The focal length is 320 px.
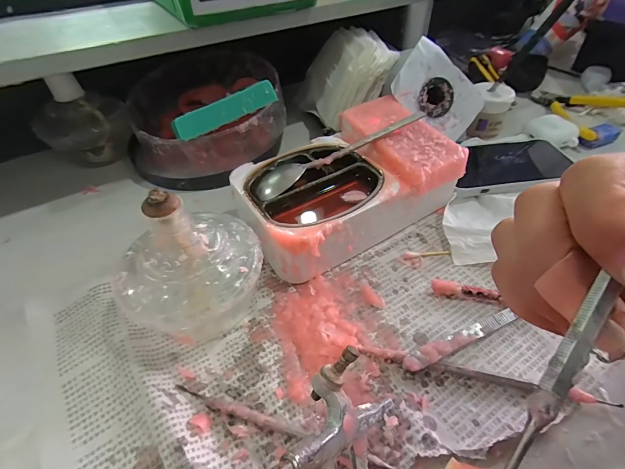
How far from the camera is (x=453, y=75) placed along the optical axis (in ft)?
1.138

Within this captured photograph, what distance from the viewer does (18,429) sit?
19.5 centimetres

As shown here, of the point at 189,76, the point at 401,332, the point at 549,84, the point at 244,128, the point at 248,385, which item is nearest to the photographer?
the point at 248,385

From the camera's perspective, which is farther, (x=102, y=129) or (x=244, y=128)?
(x=102, y=129)

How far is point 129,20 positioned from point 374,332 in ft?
1.227

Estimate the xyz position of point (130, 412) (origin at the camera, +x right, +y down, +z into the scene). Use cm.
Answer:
(-11.2, 11.0, 19.9)

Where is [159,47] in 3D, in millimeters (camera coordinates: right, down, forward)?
(-139, -171, 294)

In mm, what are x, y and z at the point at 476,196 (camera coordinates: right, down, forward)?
(167, -39, 328)

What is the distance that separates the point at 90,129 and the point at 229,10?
21.0 centimetres

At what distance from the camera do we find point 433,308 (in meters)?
0.247

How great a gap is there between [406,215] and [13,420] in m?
0.312

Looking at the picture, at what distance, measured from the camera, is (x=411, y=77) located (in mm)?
334

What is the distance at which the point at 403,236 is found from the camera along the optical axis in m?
0.298

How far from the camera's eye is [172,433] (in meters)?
0.182

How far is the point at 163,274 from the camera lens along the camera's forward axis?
191mm

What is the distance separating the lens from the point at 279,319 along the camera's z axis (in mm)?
237

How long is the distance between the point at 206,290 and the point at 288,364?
2.98 inches

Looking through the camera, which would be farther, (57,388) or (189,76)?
(189,76)

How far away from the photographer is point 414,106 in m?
0.344

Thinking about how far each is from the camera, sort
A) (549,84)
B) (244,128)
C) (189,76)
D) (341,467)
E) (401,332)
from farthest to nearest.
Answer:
(549,84), (189,76), (244,128), (401,332), (341,467)

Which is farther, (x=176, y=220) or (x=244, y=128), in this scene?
(x=244, y=128)

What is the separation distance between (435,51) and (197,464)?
403mm

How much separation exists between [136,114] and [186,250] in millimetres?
295
